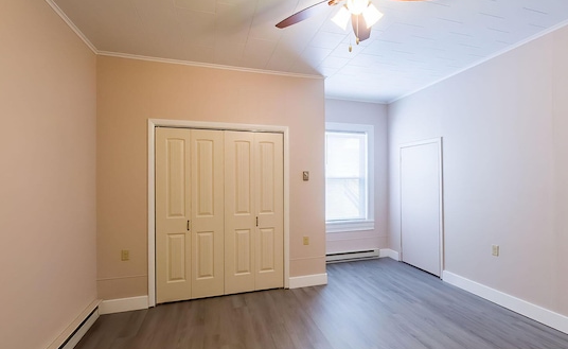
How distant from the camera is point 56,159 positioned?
232 centimetres

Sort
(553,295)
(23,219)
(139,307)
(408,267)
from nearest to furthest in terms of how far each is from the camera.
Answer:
(23,219) < (553,295) < (139,307) < (408,267)

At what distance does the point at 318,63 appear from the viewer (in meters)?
3.36

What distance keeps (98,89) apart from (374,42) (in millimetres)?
3083

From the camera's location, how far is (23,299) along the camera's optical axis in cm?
185

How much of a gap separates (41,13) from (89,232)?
199 cm

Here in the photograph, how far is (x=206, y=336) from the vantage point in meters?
2.50

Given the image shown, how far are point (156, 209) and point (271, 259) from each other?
1.57 m

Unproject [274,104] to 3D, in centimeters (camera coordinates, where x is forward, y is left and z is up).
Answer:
(363, 11, 94)

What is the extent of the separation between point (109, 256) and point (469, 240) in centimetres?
441

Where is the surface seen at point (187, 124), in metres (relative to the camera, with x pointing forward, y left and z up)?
(3.32, 1.17, 0.60)

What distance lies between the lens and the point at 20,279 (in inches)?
71.9

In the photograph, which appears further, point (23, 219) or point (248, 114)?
point (248, 114)

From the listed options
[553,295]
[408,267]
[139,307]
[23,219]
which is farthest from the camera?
[408,267]

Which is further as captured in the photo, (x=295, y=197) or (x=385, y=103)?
(x=385, y=103)

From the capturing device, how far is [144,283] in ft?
10.3

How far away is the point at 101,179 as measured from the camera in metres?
3.08

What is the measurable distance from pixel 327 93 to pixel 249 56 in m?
1.83

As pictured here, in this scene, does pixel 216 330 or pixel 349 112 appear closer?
pixel 216 330

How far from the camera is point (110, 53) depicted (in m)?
3.13

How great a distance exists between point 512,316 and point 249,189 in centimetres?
329

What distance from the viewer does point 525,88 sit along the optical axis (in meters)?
2.77

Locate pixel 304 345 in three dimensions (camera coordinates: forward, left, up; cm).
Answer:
(230, -19, -151)
